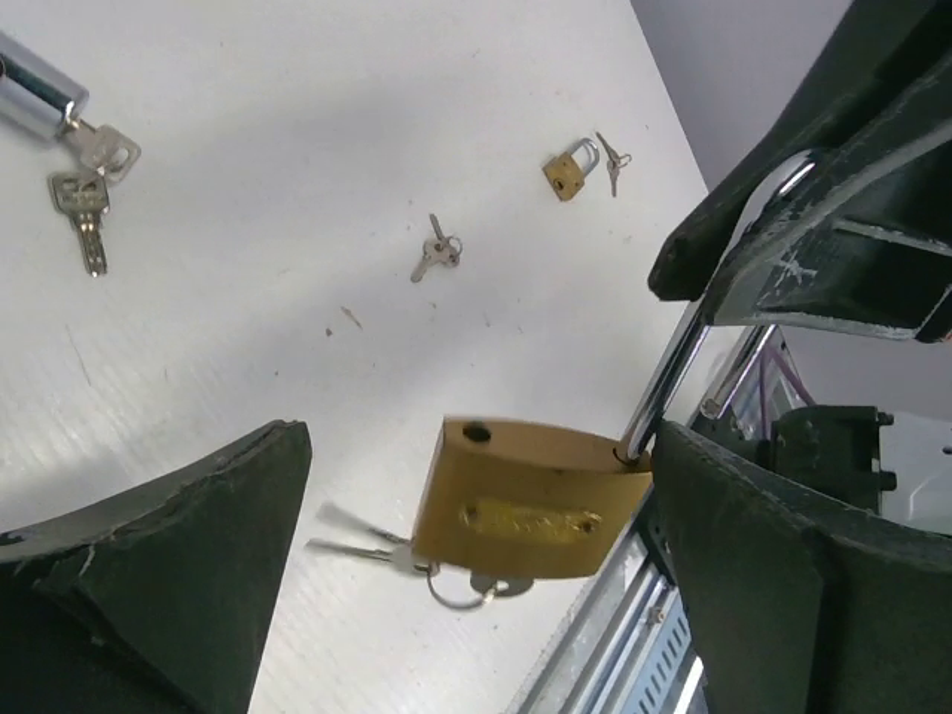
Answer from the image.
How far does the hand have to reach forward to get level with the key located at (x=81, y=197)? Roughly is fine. 0.11 meters more.
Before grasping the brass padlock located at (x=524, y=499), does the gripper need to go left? no
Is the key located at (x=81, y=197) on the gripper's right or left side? Left for the key located at (x=81, y=197).
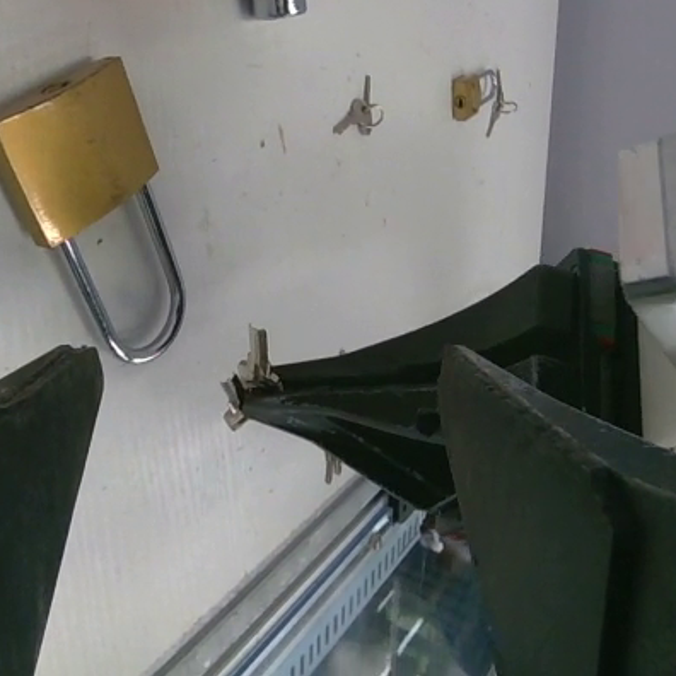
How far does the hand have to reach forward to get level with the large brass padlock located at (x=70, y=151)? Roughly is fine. 0.09 meters more.
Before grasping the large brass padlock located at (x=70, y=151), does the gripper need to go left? yes
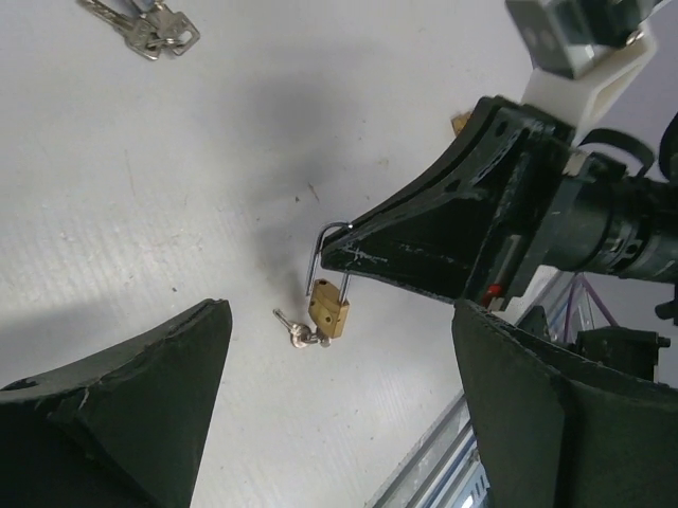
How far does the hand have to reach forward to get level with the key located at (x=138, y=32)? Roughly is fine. 0.14 meters more.
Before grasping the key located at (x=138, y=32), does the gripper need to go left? yes
